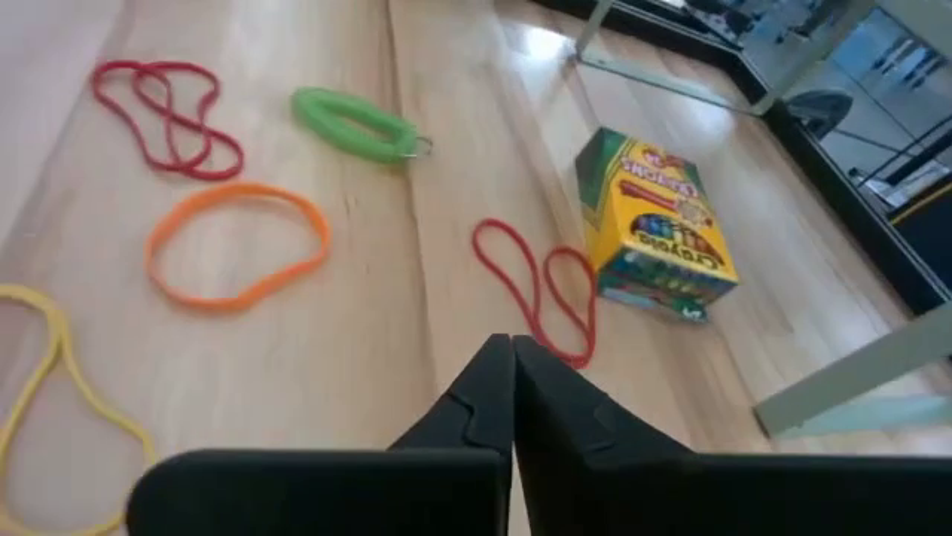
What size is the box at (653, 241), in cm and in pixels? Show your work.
Actual size ≈ 11.1 cm
Opposite edges: (618, 133), (678, 314)
Size in the image = √((678 - 618)² + (314 - 133)²) = 191 px
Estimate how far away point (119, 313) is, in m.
0.15
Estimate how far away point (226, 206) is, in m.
0.19
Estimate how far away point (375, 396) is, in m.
0.17
